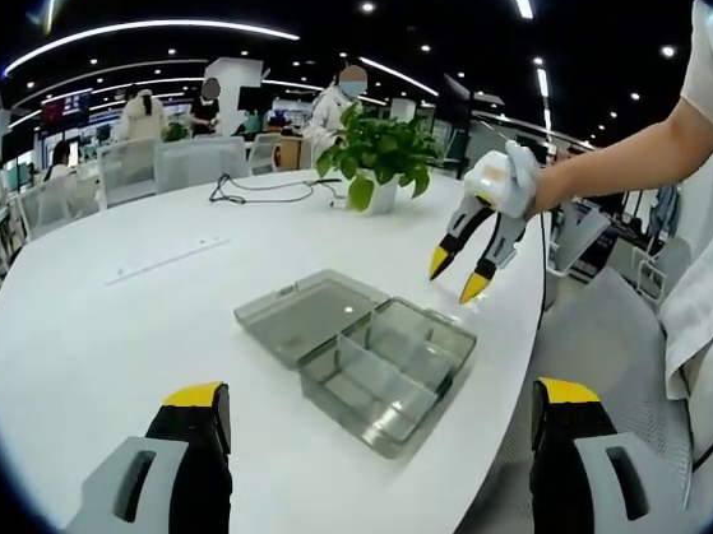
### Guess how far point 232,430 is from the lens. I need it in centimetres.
19.1 centimetres

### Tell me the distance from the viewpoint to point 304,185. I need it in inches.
39.9 inches

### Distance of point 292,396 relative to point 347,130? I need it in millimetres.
692 millimetres

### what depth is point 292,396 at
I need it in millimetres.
235 millimetres

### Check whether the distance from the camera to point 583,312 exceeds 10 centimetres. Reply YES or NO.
YES

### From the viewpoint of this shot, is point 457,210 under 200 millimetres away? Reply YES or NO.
NO

